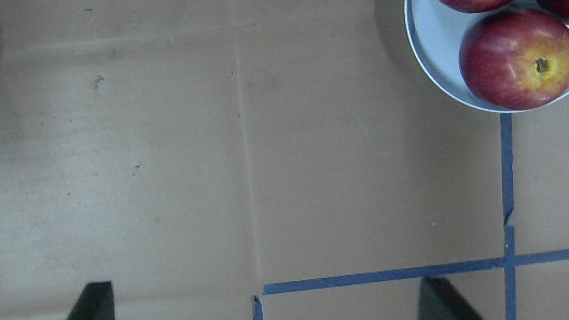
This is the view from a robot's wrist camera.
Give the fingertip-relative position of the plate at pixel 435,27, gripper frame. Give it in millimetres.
162 mm to the right; 102 mm up; 273 mm forward

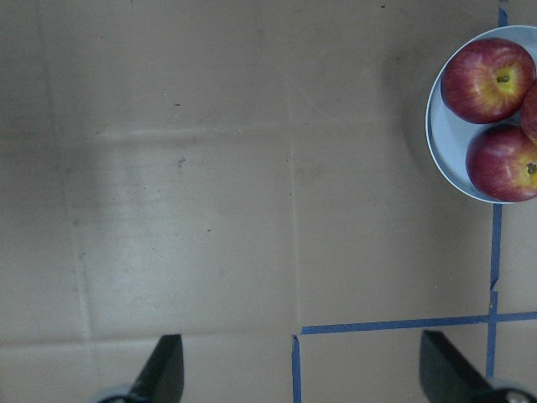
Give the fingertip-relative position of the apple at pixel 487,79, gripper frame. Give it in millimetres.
181 mm to the right; 148 mm up; 205 mm forward

